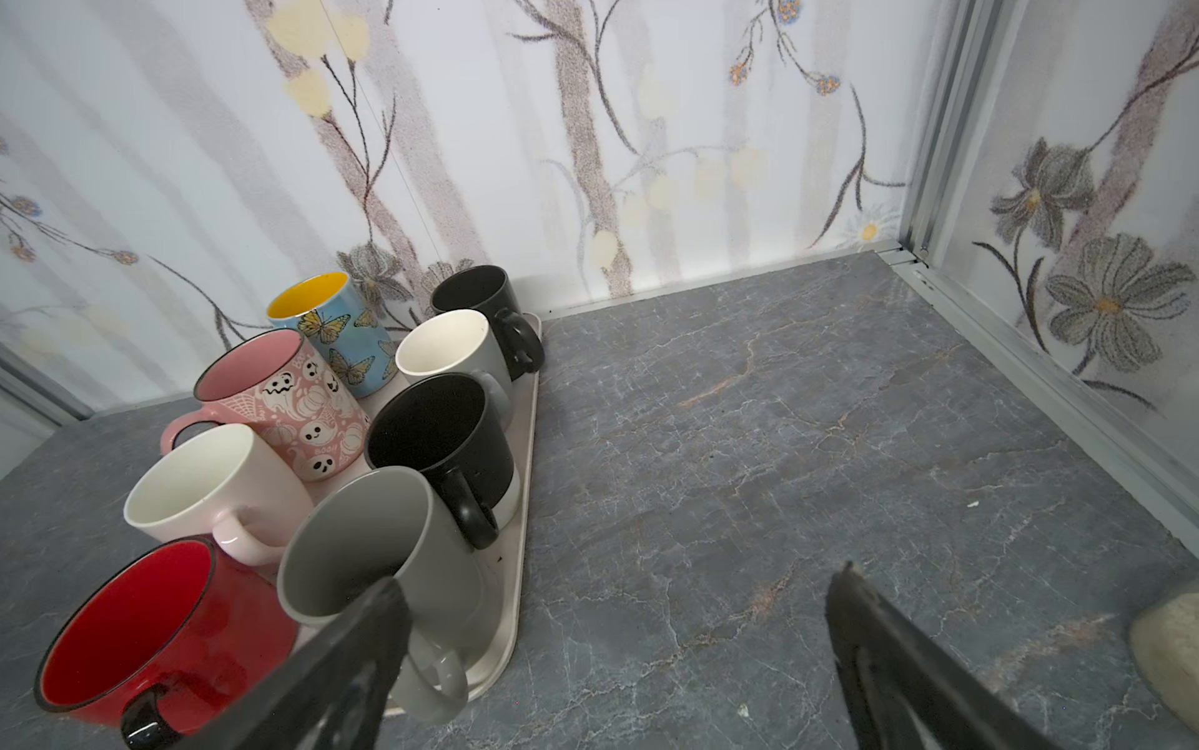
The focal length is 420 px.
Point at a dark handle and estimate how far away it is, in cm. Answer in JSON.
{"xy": [472, 514], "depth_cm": 26.1}
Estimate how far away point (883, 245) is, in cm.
55.0
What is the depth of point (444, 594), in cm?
23.5
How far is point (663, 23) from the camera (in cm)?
41.5
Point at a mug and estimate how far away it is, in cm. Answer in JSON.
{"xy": [268, 386], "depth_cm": 34.8}
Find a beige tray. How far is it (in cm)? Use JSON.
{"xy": [501, 558], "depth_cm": 32.2}
